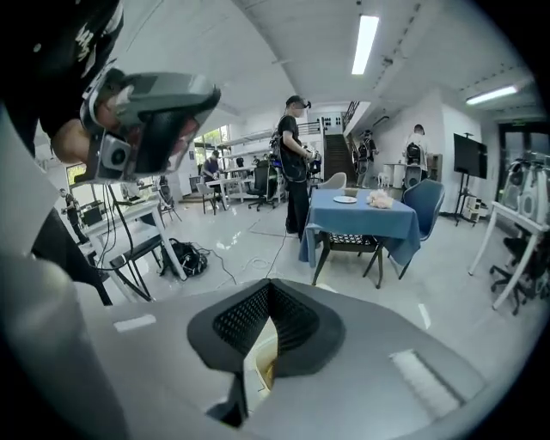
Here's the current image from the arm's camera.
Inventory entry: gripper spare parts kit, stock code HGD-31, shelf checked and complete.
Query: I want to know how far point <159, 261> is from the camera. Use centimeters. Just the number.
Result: 131
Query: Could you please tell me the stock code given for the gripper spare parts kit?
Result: HGD-31
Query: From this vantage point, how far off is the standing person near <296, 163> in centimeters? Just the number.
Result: 125
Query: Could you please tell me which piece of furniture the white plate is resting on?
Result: The table with the blue cloth
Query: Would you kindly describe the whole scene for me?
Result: This is a fisheye view of a bright indoor workspace with a white ceiling and a shiny pale floor. Several people are around the room, among desks, chairs and equipment, and a table with a blue cloth stands near the middle. A dark-tipped gripper fills the bottom of the view.
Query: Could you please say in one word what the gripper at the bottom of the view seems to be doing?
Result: Holding
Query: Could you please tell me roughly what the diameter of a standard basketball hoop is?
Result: A standard basketball hoop is about 46 centimetres (18 inches) in diameter.
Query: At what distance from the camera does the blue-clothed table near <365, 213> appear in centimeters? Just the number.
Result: 61
